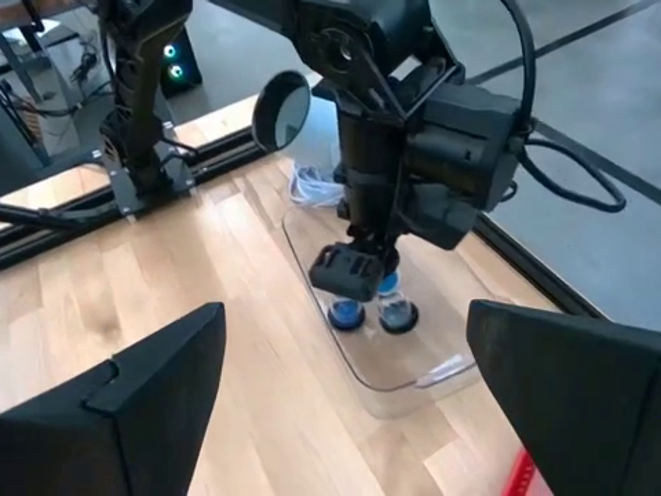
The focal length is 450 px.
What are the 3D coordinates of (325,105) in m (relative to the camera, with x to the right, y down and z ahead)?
(-0.007, -0.179, 0.562)

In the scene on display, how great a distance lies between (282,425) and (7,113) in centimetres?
186.4

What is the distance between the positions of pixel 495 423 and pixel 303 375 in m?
0.208

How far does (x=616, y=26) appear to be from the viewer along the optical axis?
2.575 m

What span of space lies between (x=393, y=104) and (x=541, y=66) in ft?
8.271

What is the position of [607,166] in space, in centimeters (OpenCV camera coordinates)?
(114.2, -33.8, 188.2)

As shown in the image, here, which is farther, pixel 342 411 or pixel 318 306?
pixel 318 306

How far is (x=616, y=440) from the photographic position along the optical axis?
6.6 cm

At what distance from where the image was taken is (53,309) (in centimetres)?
60.4

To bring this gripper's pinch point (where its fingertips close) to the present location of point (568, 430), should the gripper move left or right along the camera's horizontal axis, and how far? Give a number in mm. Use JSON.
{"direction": "right", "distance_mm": 34}

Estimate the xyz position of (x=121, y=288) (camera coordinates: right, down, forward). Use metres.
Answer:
(-0.295, 0.057, 0.618)

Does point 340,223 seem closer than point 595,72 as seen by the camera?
Yes

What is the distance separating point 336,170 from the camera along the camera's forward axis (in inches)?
15.04

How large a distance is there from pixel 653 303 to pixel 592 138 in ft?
2.797

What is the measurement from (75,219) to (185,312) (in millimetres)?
259

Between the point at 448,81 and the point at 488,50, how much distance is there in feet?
8.526

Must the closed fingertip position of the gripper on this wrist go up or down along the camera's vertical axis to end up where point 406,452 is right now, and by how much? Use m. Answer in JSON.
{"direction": "down", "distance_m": 0.187}

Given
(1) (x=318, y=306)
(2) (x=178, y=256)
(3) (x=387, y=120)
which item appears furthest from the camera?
(2) (x=178, y=256)

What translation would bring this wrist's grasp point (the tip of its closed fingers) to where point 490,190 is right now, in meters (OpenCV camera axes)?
(0.102, -0.056, 0.195)

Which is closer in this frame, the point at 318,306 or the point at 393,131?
the point at 393,131

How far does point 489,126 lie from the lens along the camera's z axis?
0.286 meters

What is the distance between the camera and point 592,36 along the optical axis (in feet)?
8.326

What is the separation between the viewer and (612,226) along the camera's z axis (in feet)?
5.525

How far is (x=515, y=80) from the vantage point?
2346mm

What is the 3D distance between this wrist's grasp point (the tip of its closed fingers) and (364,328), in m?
0.445

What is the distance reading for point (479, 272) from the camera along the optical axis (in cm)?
58.3

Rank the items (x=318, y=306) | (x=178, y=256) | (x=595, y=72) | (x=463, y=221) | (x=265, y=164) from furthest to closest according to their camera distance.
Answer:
(x=595, y=72) → (x=265, y=164) → (x=178, y=256) → (x=318, y=306) → (x=463, y=221)
